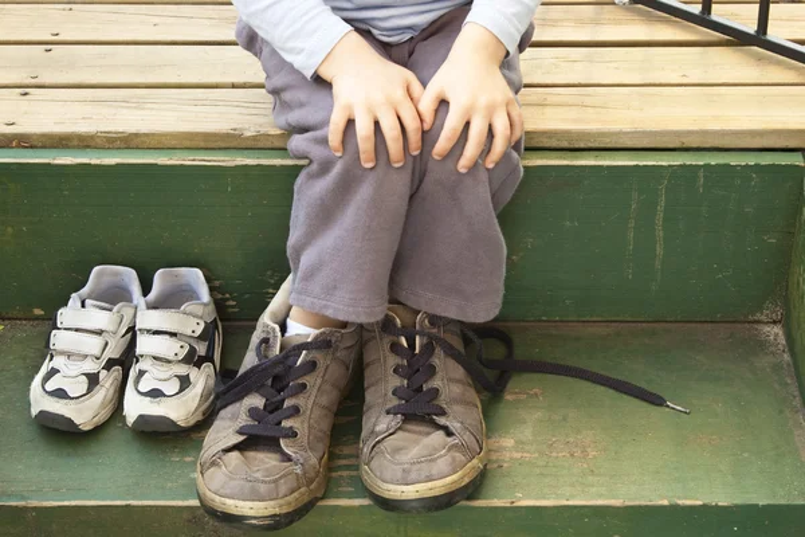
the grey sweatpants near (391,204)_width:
0.7 feet
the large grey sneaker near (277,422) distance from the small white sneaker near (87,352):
0.6 feet
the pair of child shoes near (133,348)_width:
0.5 feet
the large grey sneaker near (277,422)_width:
0.3 feet
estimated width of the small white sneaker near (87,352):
0.2 feet
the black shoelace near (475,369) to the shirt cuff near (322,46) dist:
1.0 feet
